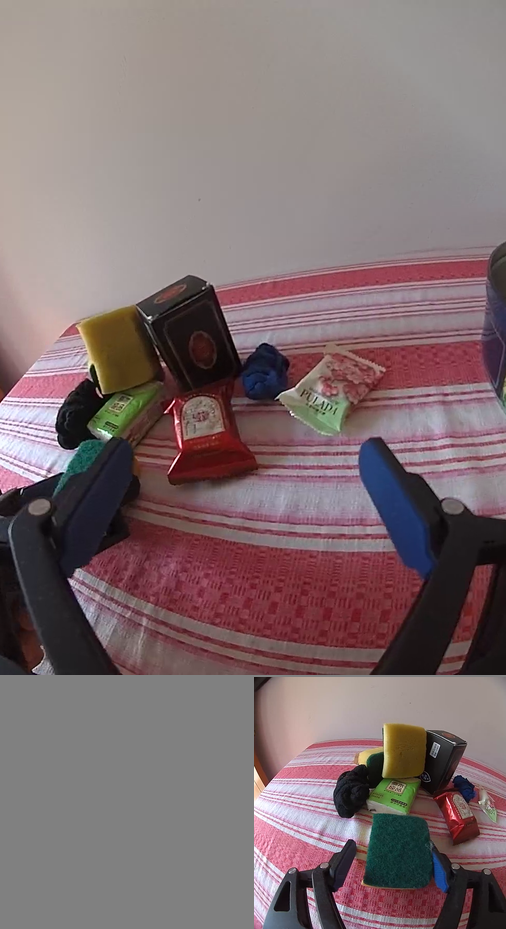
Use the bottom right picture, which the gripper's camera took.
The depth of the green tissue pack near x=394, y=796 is 13 centimetres.
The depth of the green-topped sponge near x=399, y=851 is 9 centimetres.
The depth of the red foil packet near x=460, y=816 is 11 centimetres.
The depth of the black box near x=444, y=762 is 12 centimetres.
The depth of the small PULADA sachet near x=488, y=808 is 13 centimetres.
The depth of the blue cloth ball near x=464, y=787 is 15 centimetres.
